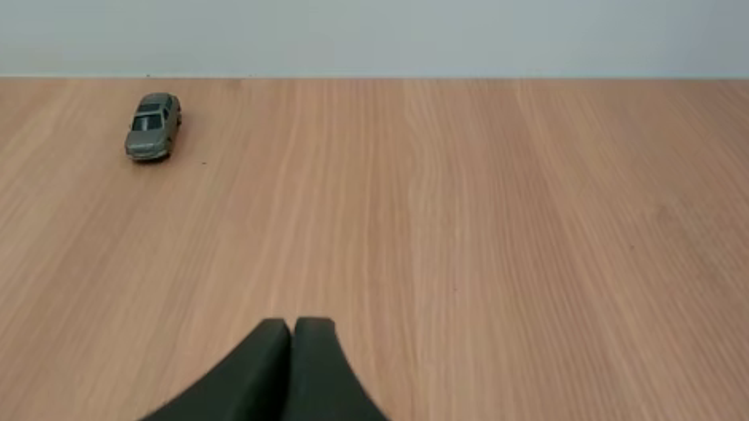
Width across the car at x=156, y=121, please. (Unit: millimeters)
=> I'd put it at 28 mm.
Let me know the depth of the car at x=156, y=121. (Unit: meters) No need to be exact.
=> Somewhere near 0.40 m.
